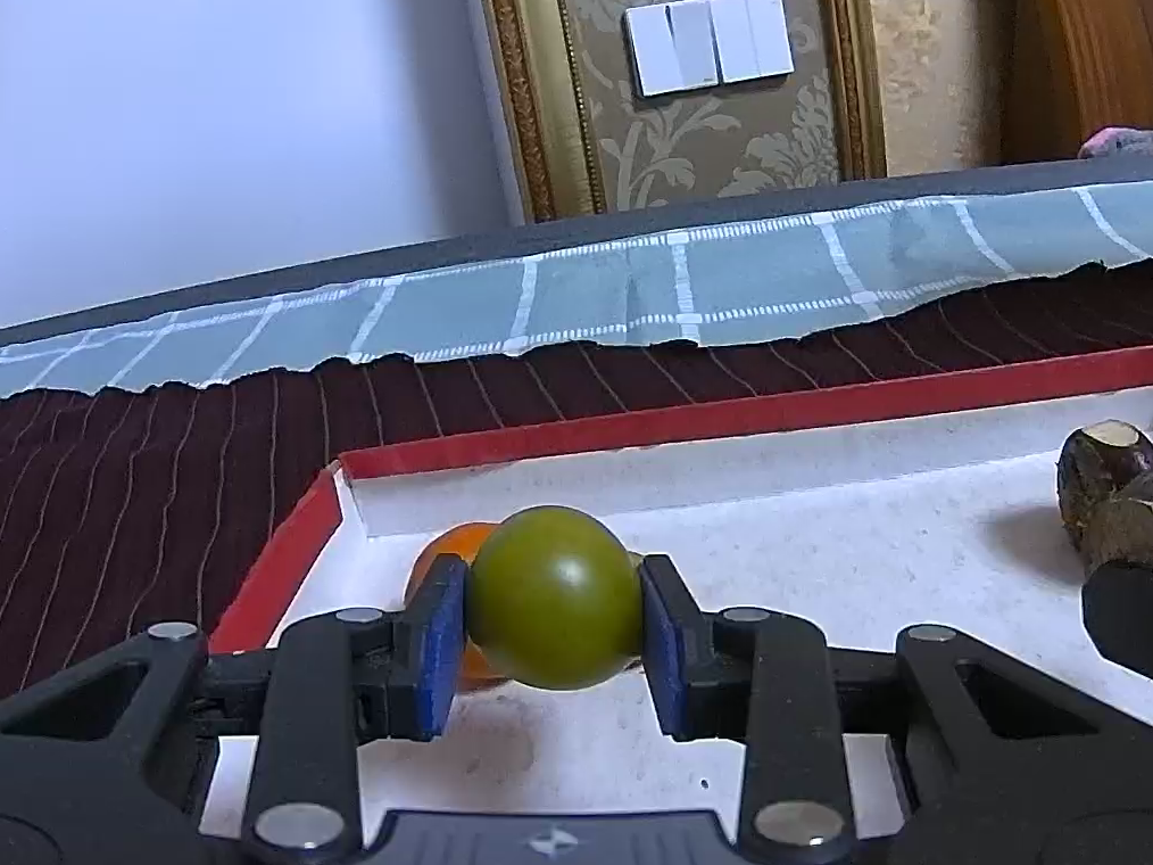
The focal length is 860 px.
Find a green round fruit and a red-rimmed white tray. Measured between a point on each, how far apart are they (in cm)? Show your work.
Green round fruit: pixel (553, 598), depth ~ 13.5 cm
Red-rimmed white tray: pixel (749, 495), depth ~ 27.1 cm
Difference across the image ~ 6.4 cm
Depth difference = 27.1 - 13.5 = 13.6 cm
Total distance = sqrt(difference across the image**2 + depth difference**2) = sqrt(6.4**2 + 13.6**2) = 15.0 cm
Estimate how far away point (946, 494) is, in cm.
25.0
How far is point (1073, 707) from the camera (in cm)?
7.1
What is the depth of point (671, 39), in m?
0.785
